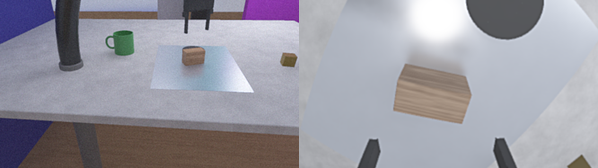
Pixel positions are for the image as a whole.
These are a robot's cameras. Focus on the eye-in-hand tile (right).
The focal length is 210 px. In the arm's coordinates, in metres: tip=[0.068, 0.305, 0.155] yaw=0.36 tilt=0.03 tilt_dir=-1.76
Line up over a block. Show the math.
Block: pixel (432, 93)
Going straight down, the gripper lands at: (437, 102)
Offset right in the image ~ -0.005 m
Offset up in the image ~ 0.009 m
Image right, in the arm's axes = (cos(yaw), sin(yaw)) = (cos(0.36), sin(0.36)) = (0.936, 0.352)
Image up, in the arm's axes = (-sin(yaw), cos(yaw)) = (-0.352, 0.936)
Move = offset right * image right + offset up * image up = -0.005 * (0.936, 0.352) + 0.009 * (-0.352, 0.936) = (-0.008, 0.007) m
Target = tip + move = (0.068, 0.305) + (-0.008, 0.007) = (0.060, 0.312) m
Distance to move = sqrt((-0.008)**2 + 0.007**2) = 0.011 m
Lined up to begin with (within 0.02 m)? 0.011 < 0.02, so yes
